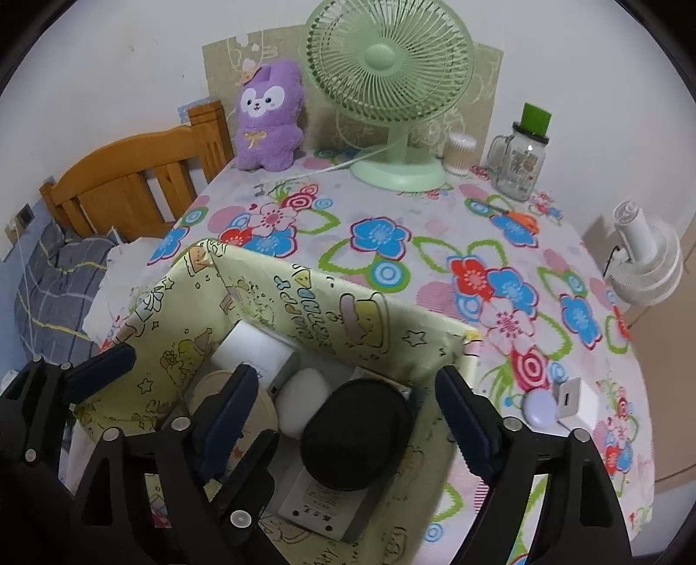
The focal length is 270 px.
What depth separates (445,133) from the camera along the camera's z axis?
45.1cm

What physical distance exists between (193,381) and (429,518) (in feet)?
0.65

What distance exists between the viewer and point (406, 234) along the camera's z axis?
326mm

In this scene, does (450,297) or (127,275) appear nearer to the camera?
(450,297)

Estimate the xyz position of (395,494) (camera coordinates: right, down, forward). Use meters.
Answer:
(0.026, 0.103, 0.111)

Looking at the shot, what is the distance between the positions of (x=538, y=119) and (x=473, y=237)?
26.0cm

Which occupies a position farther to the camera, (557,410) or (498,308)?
(498,308)

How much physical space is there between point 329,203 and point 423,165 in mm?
189

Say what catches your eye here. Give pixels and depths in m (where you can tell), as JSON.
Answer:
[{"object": "white plug", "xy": [574, 398]}, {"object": "purple plush", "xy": [268, 117], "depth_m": 0.371}, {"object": "glass jar", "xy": [518, 170]}, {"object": "black oval case", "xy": [357, 430], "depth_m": 0.139}, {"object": "flat labelled grey box", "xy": [322, 504], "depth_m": 0.129}, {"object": "green fan", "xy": [392, 87], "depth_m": 0.241}]

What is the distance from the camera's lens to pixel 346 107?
29.4cm

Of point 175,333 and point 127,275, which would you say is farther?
point 127,275

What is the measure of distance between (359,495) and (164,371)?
0.16 metres

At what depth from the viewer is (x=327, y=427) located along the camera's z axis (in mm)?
140

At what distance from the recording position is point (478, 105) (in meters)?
0.39

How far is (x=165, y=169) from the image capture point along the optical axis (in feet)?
1.65

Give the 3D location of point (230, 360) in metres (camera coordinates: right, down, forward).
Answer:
(-0.086, 0.047, 0.184)

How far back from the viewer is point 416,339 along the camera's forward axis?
5.77 inches

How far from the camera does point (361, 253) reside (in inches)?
11.90
